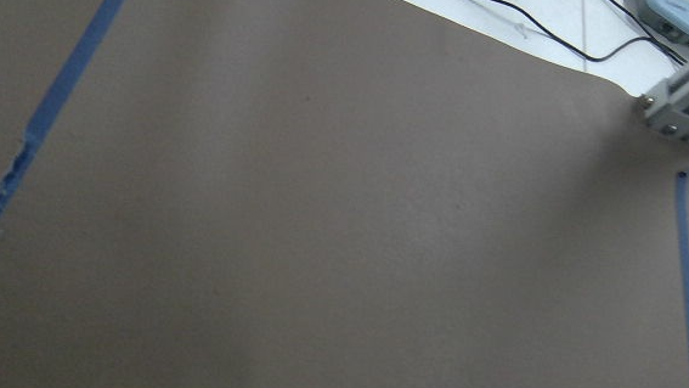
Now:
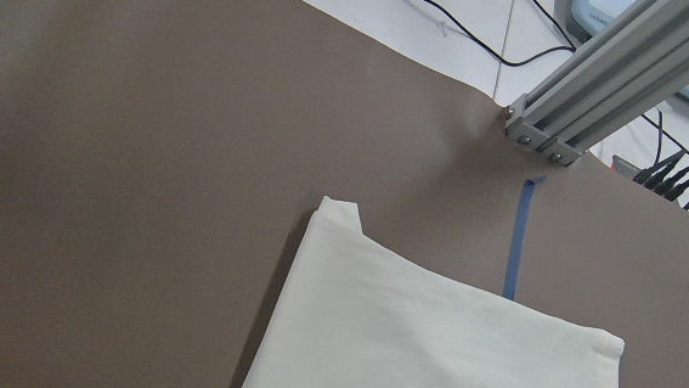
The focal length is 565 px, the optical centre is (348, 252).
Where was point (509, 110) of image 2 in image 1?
[647, 99]
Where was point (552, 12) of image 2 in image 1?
[623, 4]
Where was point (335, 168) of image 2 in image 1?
[489, 179]
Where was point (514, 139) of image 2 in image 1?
[658, 129]
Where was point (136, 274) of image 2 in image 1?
[312, 320]
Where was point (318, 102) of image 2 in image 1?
[456, 109]
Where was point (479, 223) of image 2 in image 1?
[644, 224]
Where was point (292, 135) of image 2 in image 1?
[437, 147]
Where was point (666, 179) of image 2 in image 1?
out of view
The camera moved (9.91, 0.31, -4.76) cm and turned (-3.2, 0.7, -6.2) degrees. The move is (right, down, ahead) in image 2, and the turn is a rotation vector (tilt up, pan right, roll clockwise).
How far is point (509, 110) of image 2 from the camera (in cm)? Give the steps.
In image 1: (647, 99)
Lens distortion: small
Corrected for the turn = (647, 99) rotated by (3.2, -0.7, 6.2) degrees = (659, 99)
Parallax in x = 659 - 509 = 150 px
Pixels from centre = 659 - 348 = 311 px
Depth = (focal length * move right - pixels from centre * move ahead) / parallax = (565 * 9.91 - 311 * (-4.76)) / 150 = (5599.15 - (-1480.36)) / 150 = 7079.51 / 150 = 47.2 cm
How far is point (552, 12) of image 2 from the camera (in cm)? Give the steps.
In image 1: (623, 4)
Lens distortion: small
Corrected for the turn = (623, 4) rotated by (3.2, -0.7, 6.2) degrees = (649, -1)
Parallax in x = 649 - 552 = 97 px
Pixels from centre = 649 - 348 = 301 px
Depth = (focal length * move right - pixels from centre * move ahead) / parallax = (565 * 9.91 - 301 * (-4.76)) / 97 = (5599.15 - (-1432.76)) / 97 = 7031.91 / 97 = 72.5 cm
